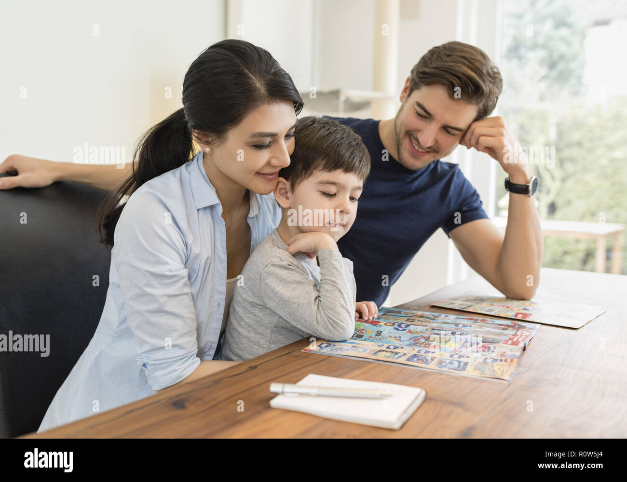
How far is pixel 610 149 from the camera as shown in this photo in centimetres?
257

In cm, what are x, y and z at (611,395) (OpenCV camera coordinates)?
(41, 21, 75)

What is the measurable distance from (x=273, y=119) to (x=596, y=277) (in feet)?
4.09

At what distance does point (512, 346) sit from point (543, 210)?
2.02 metres

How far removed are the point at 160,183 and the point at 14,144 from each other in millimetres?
833

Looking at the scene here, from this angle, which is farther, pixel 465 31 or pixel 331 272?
pixel 465 31

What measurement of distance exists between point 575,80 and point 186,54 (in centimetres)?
179

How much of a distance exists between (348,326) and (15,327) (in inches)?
25.1

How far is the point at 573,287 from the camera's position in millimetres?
1599

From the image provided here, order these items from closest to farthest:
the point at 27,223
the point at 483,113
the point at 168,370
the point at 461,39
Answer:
the point at 168,370 → the point at 27,223 → the point at 483,113 → the point at 461,39

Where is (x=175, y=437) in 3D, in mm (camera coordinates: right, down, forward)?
(-148, 210, 584)

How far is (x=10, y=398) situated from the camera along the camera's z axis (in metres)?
1.05

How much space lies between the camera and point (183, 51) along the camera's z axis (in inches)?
85.3

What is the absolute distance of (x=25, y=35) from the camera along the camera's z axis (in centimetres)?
161

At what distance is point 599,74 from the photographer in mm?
2531

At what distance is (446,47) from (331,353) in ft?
3.36

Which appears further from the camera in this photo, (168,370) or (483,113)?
(483,113)

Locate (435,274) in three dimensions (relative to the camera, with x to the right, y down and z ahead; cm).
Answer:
(62, 17, 275)

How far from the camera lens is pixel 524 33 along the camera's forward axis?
2670 millimetres

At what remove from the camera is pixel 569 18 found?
2561 mm

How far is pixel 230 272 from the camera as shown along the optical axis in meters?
1.20
